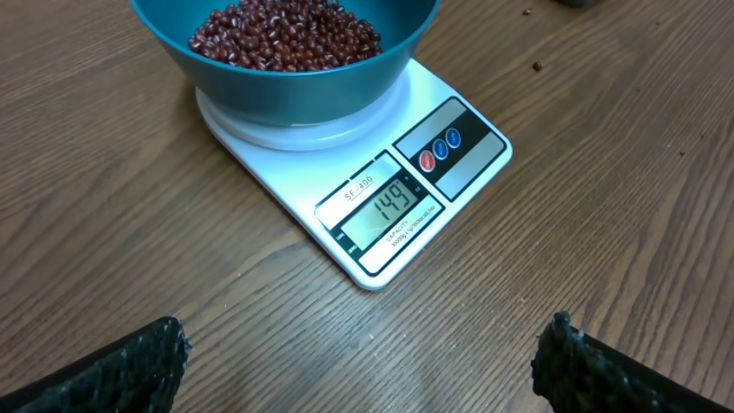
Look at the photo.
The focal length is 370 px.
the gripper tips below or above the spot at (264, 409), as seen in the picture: above
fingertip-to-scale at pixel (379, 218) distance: 5.4 inches
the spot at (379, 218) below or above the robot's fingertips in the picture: above
